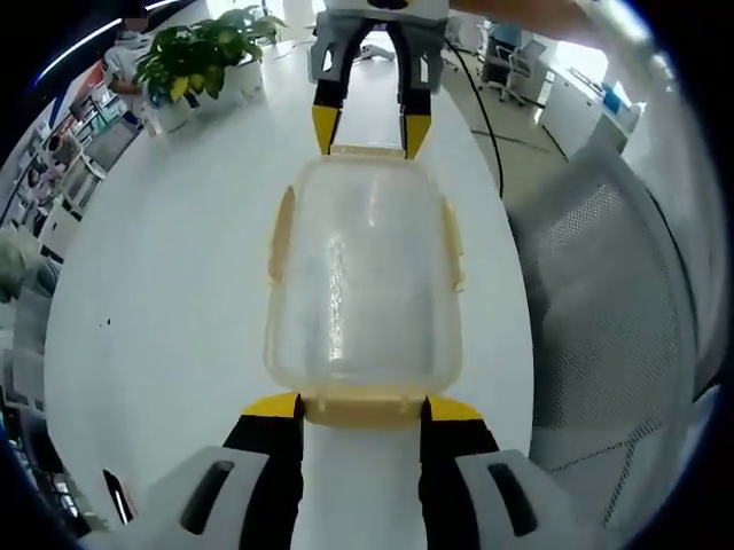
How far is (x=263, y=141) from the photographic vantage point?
1.144ft

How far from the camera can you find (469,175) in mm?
292

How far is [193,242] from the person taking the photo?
270 millimetres

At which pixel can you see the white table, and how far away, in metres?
[172,309], 0.233 metres

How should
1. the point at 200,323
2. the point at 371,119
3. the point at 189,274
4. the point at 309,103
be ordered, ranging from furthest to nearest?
the point at 309,103 > the point at 371,119 > the point at 189,274 > the point at 200,323

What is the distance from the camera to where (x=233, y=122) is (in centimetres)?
40.4

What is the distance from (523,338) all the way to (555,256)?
106 millimetres

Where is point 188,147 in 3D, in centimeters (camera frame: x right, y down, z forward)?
(-40.8, -31.8, 38.8)

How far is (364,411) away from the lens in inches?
4.23

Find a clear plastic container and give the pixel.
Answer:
(365, 287)

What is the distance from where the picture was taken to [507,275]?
0.763ft

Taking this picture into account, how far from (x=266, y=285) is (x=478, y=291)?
0.716ft

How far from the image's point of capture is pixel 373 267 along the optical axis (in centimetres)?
18.4

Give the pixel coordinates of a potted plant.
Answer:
(201,63)

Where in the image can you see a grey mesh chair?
(608, 298)

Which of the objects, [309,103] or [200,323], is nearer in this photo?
[200,323]

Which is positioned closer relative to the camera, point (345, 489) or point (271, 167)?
point (345, 489)

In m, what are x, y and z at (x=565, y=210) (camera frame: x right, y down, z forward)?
(0.221, -0.080, 0.186)

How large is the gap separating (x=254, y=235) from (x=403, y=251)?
0.182m

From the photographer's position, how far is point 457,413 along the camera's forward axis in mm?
83

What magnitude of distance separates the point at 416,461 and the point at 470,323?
13.9 centimetres

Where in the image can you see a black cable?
(487,115)
